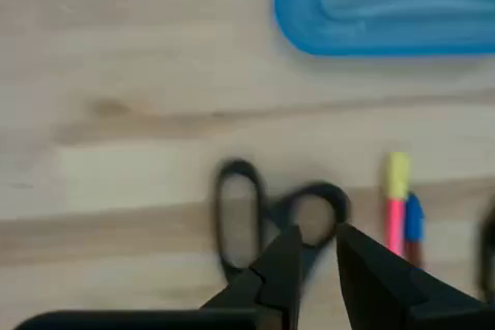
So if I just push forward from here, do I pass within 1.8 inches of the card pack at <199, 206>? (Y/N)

This image doesn't seem to have a card pack in it.

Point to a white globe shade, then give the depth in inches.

No white globe shade in view, so I can't say.

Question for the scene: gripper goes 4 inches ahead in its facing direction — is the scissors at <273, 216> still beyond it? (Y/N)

N

